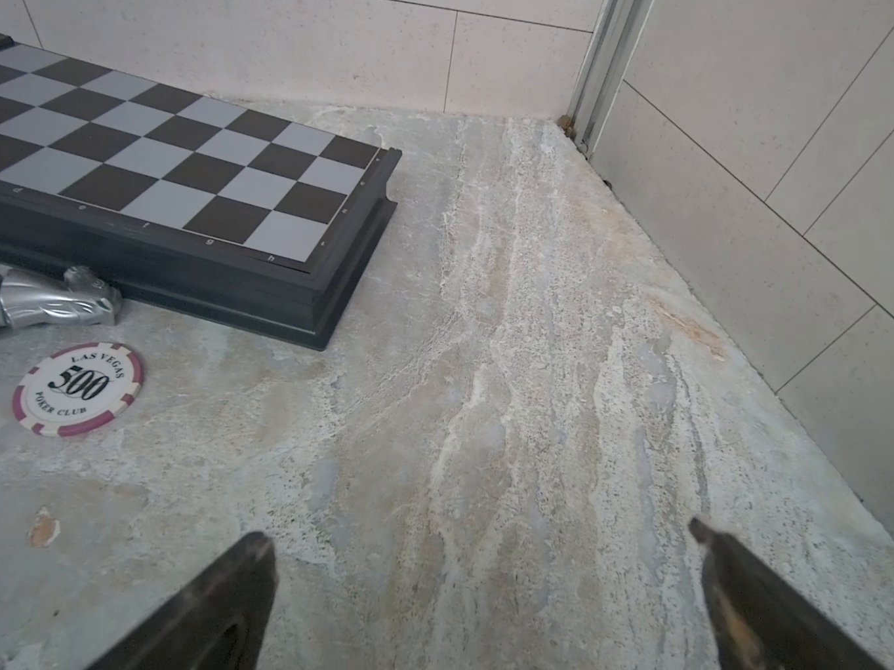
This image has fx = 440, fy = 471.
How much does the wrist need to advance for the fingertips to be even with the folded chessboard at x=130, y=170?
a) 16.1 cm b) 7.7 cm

a

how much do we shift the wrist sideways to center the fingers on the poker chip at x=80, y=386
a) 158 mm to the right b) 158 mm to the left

b

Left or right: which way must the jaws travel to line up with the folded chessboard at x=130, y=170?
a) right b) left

b

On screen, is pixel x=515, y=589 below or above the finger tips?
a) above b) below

b

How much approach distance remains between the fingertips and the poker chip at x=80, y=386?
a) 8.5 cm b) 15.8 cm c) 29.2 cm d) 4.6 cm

a

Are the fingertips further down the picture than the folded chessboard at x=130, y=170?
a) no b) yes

b

